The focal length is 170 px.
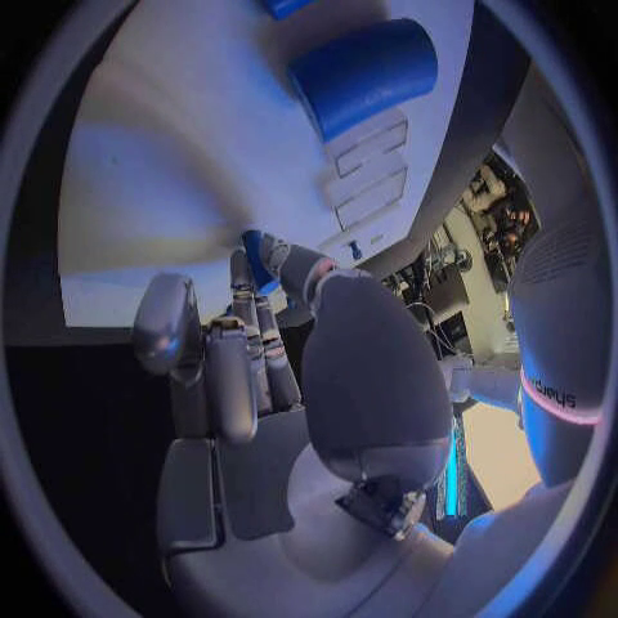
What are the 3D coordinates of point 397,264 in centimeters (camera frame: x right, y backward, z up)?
(31.0, -52.8, 12.0)

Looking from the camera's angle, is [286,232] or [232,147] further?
[286,232]

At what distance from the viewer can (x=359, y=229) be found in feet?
0.638

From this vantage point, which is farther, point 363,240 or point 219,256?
point 363,240

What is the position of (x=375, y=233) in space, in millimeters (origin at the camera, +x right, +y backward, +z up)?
(100, -226, 86)

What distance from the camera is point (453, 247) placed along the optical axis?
43.37 inches

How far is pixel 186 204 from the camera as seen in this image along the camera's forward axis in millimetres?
84

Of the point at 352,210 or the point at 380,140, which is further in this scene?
the point at 352,210

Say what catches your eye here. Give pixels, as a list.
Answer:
- peg (258, 258)

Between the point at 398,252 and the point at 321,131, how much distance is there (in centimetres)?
42.7

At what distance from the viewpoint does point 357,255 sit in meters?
0.216

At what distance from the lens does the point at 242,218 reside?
0.388 feet

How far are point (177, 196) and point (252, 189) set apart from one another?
48 millimetres

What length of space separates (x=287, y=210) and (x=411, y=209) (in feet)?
0.639

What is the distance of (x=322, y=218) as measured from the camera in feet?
0.525

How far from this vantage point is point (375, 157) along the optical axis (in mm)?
96

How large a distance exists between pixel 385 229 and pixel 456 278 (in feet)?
5.048

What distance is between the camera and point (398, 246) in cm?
35.5
